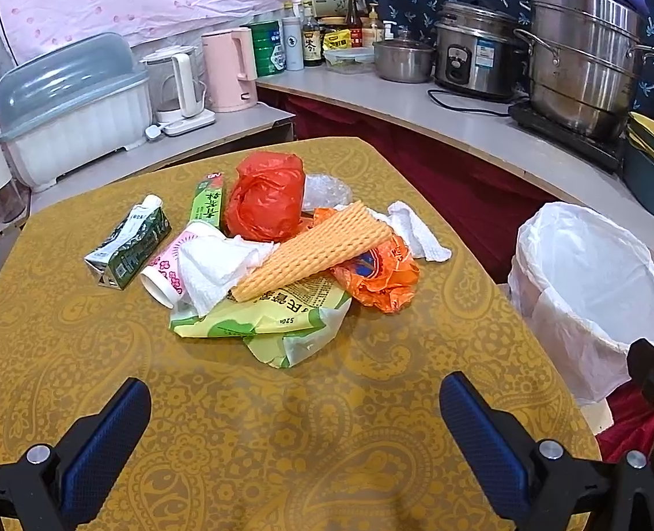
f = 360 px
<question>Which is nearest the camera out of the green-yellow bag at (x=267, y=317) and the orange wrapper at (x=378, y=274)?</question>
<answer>The green-yellow bag.</answer>
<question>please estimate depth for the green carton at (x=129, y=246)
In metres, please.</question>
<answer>0.364 m.</answer>
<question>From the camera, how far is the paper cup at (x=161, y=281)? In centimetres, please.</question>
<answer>31.2 cm.</answer>
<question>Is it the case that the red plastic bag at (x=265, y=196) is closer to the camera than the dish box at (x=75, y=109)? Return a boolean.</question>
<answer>True</answer>
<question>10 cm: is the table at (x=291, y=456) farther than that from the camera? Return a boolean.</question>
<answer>True</answer>
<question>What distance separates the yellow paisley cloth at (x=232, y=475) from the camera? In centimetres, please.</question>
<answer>22.3 cm.</answer>
